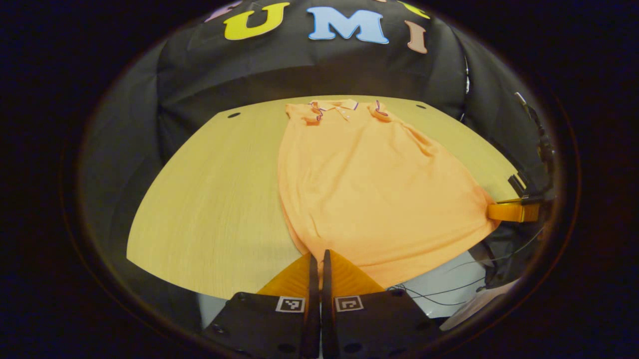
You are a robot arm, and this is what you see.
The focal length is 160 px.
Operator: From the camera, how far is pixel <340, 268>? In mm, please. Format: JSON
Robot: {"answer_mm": 112}
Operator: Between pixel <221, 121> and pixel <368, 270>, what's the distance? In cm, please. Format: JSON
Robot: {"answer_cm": 69.3}
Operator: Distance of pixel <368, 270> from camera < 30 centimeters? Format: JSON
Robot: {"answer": true}
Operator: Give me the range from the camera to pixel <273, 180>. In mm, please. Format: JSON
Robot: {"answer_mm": 245}
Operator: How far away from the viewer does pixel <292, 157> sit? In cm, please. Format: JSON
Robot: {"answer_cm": 27.8}
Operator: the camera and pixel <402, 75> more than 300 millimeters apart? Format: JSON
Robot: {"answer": true}
